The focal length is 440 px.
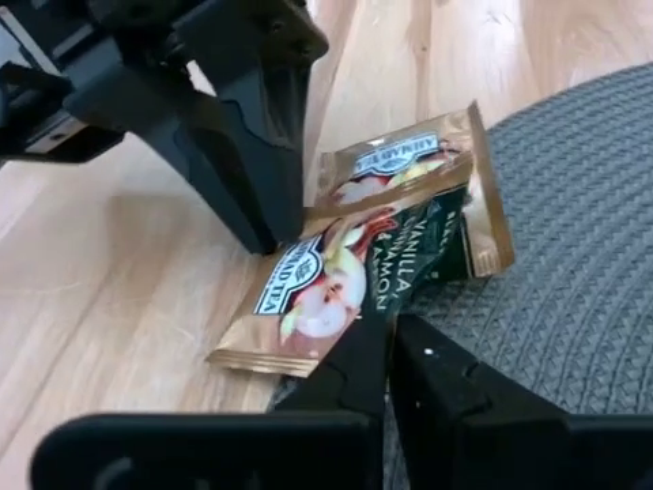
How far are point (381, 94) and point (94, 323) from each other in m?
0.147

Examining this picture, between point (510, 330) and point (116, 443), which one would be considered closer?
point (116, 443)

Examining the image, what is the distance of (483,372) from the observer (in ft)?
0.235

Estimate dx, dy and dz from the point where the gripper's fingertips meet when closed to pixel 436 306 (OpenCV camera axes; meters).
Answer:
(0.015, -0.002, 0.015)

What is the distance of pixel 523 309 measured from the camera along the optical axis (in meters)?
0.116

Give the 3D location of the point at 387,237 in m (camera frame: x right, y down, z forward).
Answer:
(0.018, -0.002, 0.133)

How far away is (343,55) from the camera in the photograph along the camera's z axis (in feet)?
0.755

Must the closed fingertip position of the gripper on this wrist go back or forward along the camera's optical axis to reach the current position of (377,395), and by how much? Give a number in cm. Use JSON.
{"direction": "back", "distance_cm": 4.4}

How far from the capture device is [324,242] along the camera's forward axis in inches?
5.70

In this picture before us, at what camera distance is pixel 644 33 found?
17.8 centimetres

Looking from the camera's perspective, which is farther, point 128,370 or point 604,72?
point 604,72

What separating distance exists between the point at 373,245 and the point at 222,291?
2.09 inches

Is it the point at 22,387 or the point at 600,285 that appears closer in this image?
the point at 600,285

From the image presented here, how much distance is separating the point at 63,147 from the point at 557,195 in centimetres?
19.0

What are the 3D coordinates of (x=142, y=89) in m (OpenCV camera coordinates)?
(-0.060, -0.051, 0.148)

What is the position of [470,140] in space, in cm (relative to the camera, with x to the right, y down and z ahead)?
(4.9, -3.5, 15.0)

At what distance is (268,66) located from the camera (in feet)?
0.516

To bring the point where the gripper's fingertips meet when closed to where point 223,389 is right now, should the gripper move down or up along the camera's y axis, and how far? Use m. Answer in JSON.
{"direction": "down", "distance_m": 0.021}

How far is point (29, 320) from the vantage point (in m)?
0.165

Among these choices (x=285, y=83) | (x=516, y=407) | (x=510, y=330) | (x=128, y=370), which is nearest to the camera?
(x=516, y=407)

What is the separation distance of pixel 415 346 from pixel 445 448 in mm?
22

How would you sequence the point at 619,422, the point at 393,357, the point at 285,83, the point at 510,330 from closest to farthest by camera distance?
the point at 619,422
the point at 393,357
the point at 510,330
the point at 285,83

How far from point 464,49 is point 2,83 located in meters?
0.186

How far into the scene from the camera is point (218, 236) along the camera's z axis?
16.7 centimetres

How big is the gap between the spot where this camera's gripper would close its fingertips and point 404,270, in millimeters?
19

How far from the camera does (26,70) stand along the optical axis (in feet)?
0.532

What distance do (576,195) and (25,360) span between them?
18.8 cm
